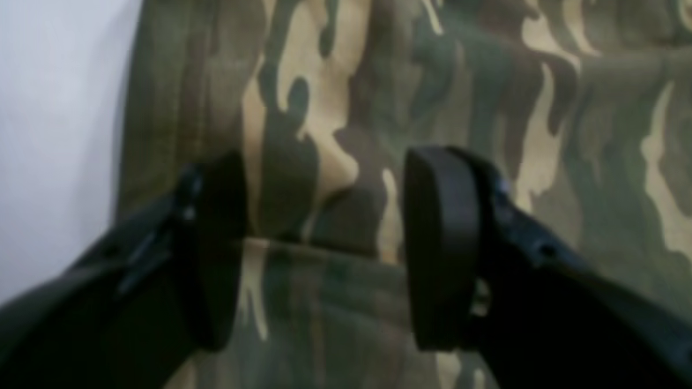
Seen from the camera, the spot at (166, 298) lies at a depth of 8.6 cm.
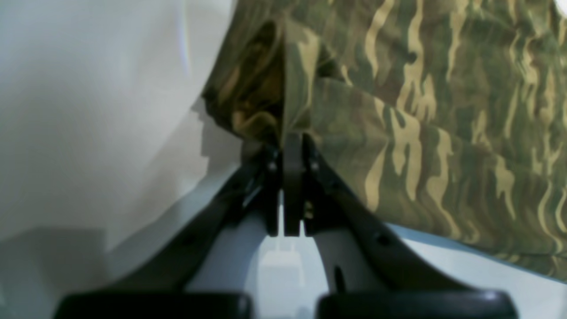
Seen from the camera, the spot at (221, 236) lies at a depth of 6.6 cm.
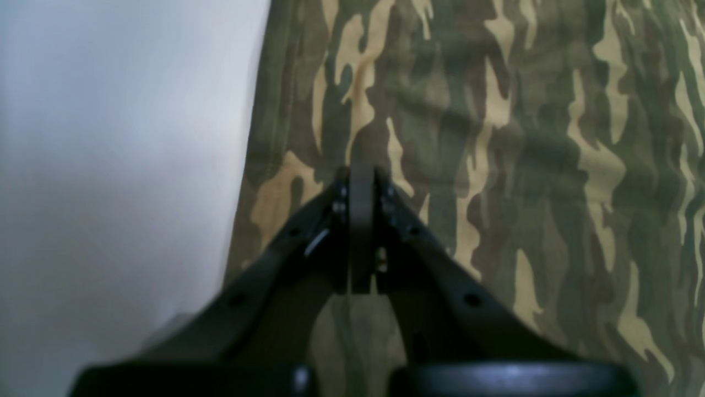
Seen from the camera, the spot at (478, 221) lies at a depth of 14.4 cm.
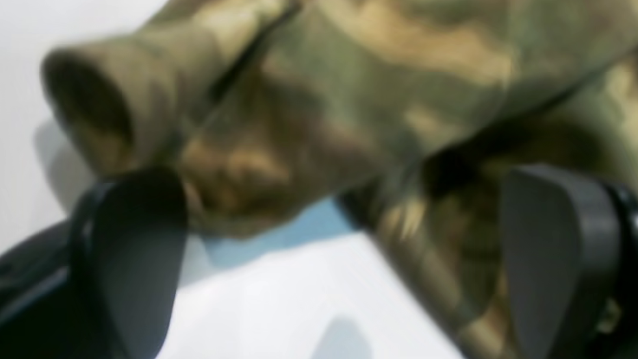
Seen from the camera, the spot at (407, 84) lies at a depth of 14.2 cm.
